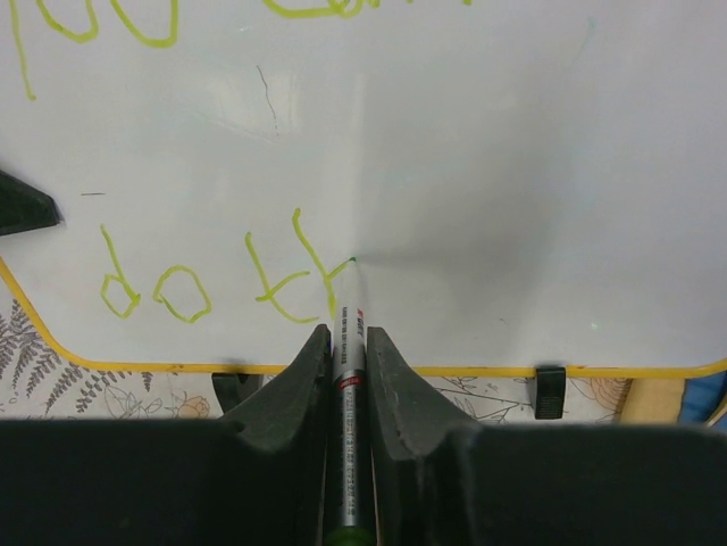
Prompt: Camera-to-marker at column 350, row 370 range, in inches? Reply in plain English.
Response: Somewhere near 5 in.

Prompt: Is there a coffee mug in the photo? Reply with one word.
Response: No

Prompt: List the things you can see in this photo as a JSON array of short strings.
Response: ["whiteboard with yellow edge", "yellow-green handwriting", "marker", "black gripper", "black clips", "leaf-patterned surface", "tan object", "blue object"]

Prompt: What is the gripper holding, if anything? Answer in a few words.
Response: A white and grey marker

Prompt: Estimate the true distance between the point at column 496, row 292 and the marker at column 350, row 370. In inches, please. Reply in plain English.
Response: Estimated: 5 in.

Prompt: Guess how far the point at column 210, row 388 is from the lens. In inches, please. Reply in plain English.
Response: Close to 11 in.

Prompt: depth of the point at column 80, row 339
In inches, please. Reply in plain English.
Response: Its depth is about 10 in.

